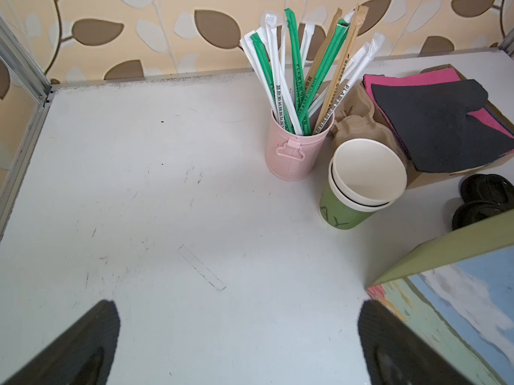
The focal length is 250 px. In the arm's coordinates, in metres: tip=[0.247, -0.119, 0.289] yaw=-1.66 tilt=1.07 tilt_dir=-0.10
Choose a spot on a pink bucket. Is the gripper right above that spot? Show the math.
Pink bucket: at (292, 151)
Spot straight below the gripper: (231, 347)
Offset right in the picture ≈ 0.090 m
Offset up in the picture ≈ 0.232 m
Picture right, in the arm's axes = (cos(yaw), sin(yaw)) = (cos(-1.66), sin(-1.66)) = (-0.089, -0.996)
Picture up, in the arm's axes = (-sin(yaw), cos(yaw)) = (0.996, -0.089)
Move = offset right * picture right + offset up * picture up = 0.090 * (-0.089, -0.996) + 0.232 * (0.996, -0.089) = (0.223, -0.110) m
Goal = tip + move = (0.247, -0.119) + (0.223, -0.110) = (0.470, -0.229) m
Length of the move = sqrt(0.223^2 + (-0.110)^2) = 0.249 m
Lined up (within 0.02 m)? 0.249 >= 0.02, so no
